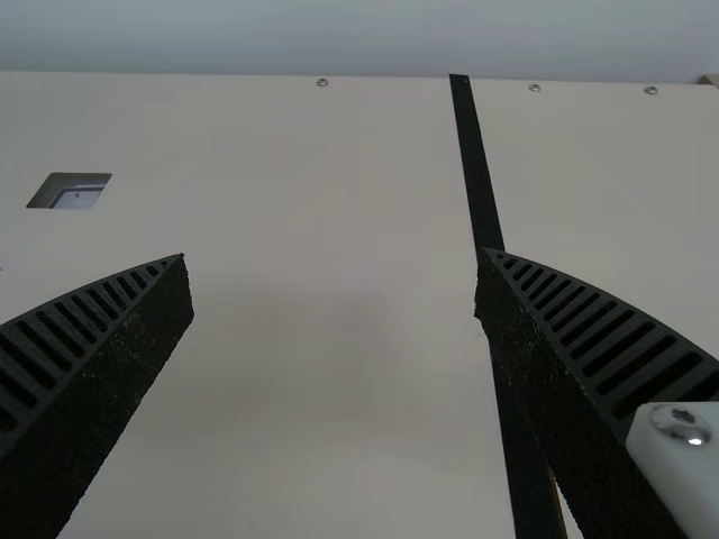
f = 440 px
Input: i need the depth for the surface at column 528, row 128
In mm, please.
Output: 481 millimeters
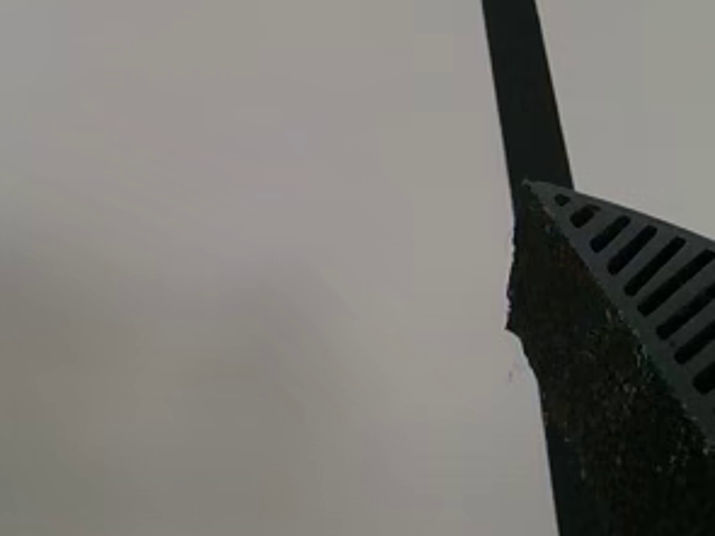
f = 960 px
Input: i need the depth for the surface at column 522, row 1
In mm, please.
Output: 447 millimeters
